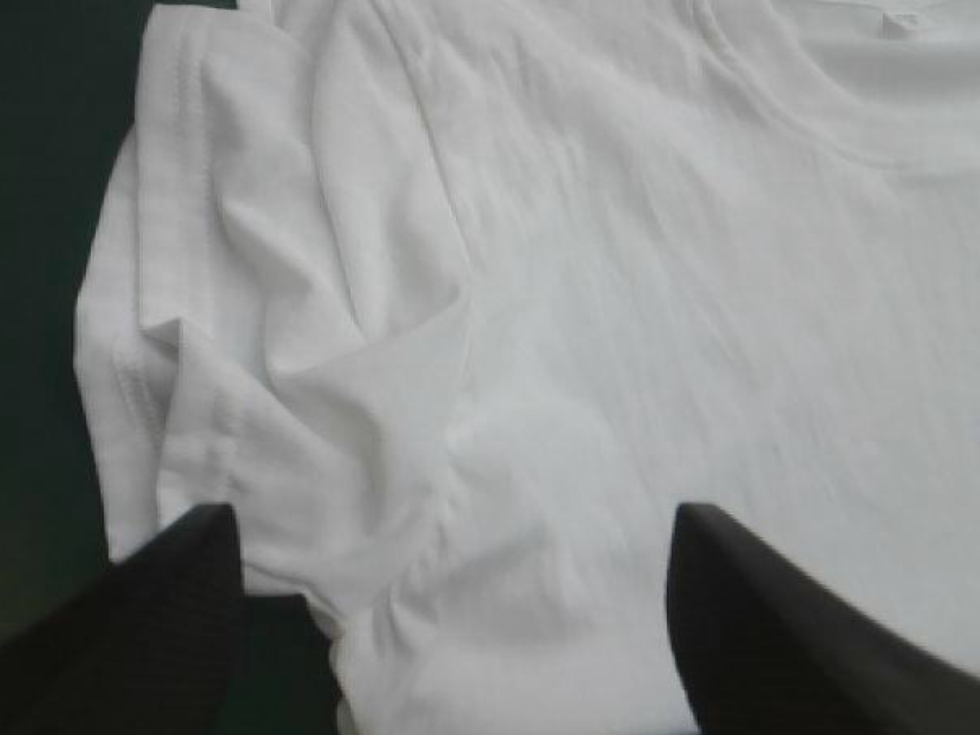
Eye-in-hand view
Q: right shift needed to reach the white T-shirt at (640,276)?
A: Yes
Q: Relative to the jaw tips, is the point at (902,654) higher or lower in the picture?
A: Lower
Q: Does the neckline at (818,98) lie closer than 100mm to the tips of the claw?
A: No
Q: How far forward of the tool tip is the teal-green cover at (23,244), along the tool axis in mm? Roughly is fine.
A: ~122mm
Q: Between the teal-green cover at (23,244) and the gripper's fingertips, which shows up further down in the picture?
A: The gripper's fingertips
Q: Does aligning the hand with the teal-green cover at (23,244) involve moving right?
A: No
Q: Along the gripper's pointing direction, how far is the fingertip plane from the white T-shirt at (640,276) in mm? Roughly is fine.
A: ~144mm
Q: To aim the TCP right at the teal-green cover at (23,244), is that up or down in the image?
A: Up
